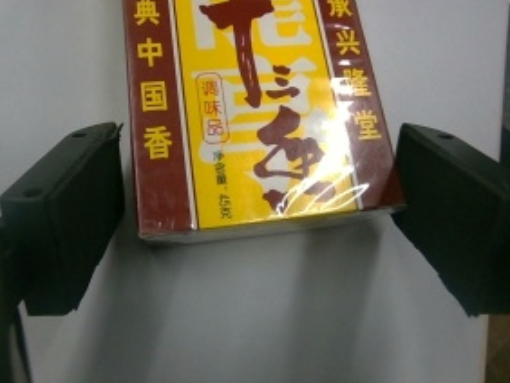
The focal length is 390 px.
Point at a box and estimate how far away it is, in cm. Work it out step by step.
Location: (263, 152)
Edge pixels: (131, 98), (373, 78)
Apparent size = √((373 - 131)² + (98 - 78)²) = 243 px
True size ≈ 5.8 cm
Distance from the camera = focal length · true size / apparent size = 390 · 5.8 / 243 = 9.3 cm
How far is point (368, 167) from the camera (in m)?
0.090
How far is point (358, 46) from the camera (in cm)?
9.8
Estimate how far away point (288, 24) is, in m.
0.097
